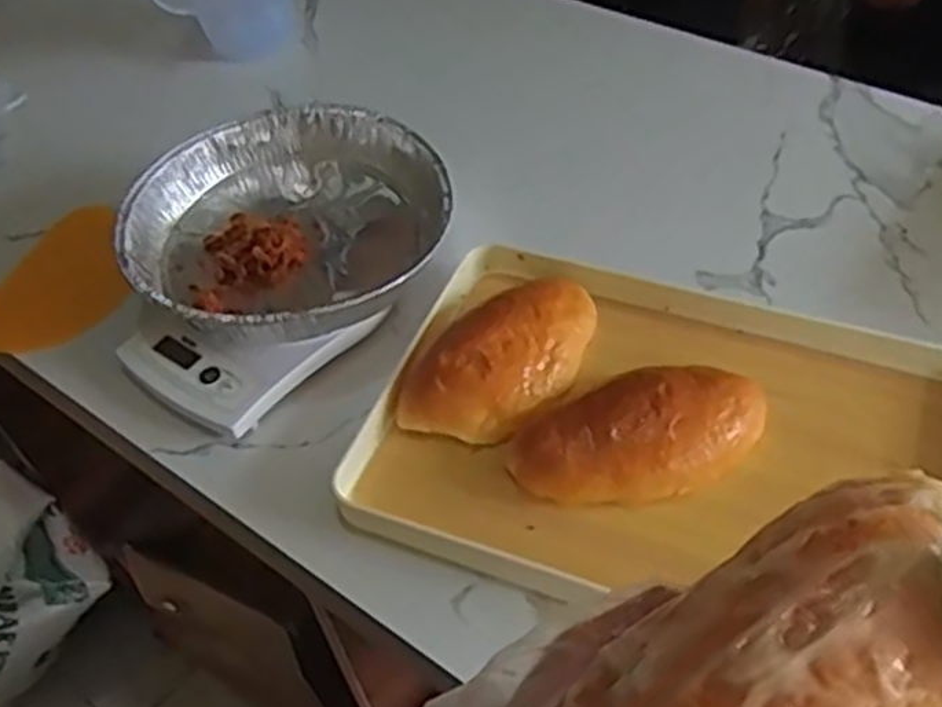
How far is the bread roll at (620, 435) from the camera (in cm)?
56.2
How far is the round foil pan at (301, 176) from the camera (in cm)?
68.0
